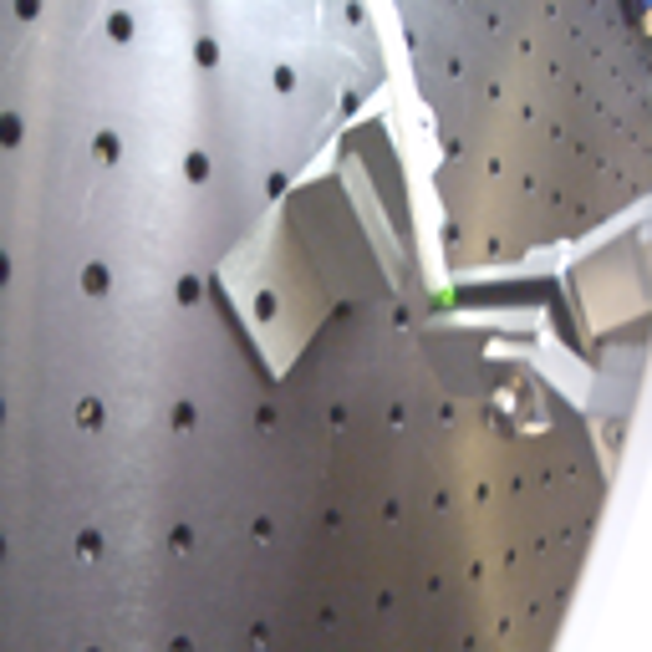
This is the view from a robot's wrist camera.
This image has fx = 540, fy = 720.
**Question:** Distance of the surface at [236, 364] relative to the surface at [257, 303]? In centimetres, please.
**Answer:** 1.7 centimetres

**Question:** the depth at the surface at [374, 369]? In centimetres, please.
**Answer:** 17.1 centimetres

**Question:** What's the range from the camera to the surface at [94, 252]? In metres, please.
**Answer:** 0.120 metres

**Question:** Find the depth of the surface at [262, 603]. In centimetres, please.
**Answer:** 14.8 centimetres

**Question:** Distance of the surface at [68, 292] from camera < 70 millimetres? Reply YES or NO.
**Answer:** NO

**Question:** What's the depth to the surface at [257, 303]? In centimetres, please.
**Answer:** 15.3 centimetres

